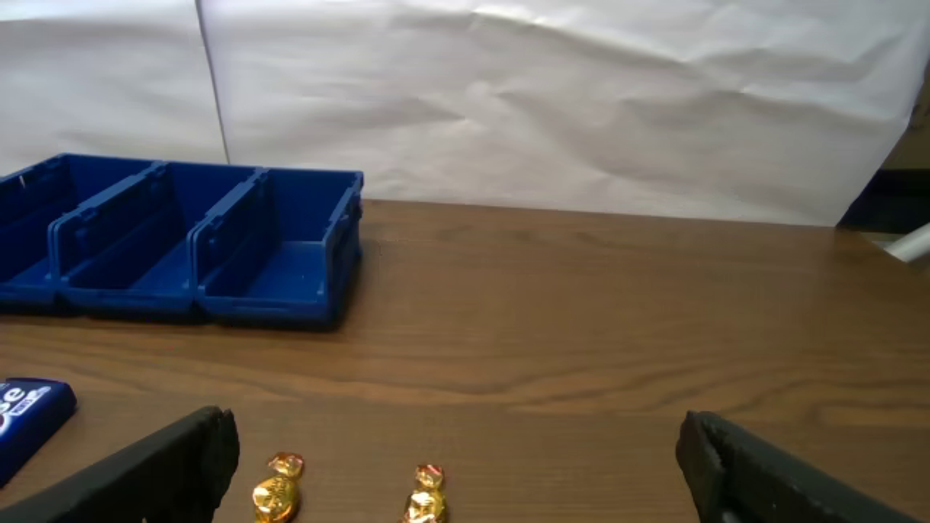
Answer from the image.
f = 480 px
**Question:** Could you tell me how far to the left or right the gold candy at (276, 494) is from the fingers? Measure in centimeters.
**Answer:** 9.7cm to the left or so.

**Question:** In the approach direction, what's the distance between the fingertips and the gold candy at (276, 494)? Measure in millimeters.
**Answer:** 83mm more.

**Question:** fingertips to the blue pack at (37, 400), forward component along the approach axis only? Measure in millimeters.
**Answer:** 126mm or so.

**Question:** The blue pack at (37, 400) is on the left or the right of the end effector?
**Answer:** The answer is left.

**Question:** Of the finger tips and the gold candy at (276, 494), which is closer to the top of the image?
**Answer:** The finger tips are nearer the top of the image than the gold candy at (276, 494).

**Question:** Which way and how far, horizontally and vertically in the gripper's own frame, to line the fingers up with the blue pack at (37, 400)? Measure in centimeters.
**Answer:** It's 24.8cm to the left and 12.4cm down.

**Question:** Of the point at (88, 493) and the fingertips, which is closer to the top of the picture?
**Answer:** The fingertips are nearer the top of the picture than the point at (88, 493).

